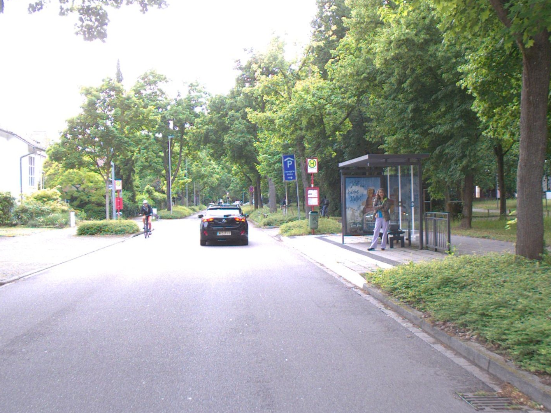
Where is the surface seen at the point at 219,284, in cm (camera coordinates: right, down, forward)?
(-104, 138, 1177)

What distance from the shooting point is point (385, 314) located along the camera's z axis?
8.69 metres

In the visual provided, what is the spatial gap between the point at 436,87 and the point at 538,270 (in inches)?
718

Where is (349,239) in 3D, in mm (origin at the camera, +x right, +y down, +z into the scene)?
(2512, 1077, 21390)

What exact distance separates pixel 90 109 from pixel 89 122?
1.19 meters

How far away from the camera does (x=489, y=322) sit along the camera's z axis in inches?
259

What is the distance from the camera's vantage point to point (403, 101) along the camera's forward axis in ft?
82.7

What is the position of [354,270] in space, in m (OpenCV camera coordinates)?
(1.58, 1.21, 12.54)

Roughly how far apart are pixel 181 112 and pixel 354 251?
2098 inches

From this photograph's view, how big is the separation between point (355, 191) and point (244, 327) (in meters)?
12.8

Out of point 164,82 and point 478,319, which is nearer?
point 478,319

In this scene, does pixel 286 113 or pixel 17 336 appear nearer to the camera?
pixel 17 336

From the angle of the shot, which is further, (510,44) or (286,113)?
(286,113)

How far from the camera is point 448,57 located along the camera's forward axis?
21.9 m

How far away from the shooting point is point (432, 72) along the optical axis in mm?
25278

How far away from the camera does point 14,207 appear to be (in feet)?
132

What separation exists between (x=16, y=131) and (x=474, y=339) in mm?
49685

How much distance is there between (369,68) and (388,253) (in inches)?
501

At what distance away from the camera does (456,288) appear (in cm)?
769

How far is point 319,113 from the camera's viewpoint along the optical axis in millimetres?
28012

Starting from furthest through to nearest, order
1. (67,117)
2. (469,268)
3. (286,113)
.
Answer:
(67,117), (286,113), (469,268)

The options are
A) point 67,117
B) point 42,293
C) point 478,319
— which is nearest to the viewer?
point 478,319

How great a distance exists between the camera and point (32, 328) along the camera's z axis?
8.22m
